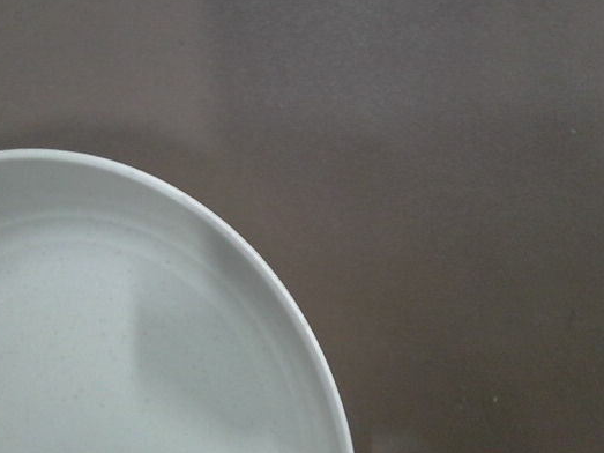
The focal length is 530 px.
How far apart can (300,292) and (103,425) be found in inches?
3.34

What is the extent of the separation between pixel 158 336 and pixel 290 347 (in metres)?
0.048

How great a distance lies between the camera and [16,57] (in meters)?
0.208

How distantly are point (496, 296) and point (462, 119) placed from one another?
62mm

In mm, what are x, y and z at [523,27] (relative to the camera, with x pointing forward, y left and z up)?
(183, -77, 69)

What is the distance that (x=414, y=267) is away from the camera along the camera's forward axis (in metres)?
0.188

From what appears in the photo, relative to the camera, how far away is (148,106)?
7.90 inches

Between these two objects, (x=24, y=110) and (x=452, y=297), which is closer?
(x=452, y=297)

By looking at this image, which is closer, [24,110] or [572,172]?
[572,172]

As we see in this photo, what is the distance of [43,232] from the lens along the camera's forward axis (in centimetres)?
18.8

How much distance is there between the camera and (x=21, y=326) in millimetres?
194

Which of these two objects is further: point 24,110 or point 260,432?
point 24,110

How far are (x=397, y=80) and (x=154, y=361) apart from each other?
132 mm

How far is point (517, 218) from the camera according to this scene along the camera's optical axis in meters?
0.183

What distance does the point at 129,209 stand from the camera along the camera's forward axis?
18.2 centimetres

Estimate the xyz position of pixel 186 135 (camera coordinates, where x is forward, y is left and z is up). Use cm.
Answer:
(19.9, 4.3, 3.4)

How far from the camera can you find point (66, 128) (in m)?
0.205

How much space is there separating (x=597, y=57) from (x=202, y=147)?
0.141 meters

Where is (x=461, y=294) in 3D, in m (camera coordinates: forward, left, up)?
(0.186, -0.055, -0.023)

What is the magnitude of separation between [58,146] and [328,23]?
4.45 inches

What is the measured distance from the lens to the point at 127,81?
202 millimetres
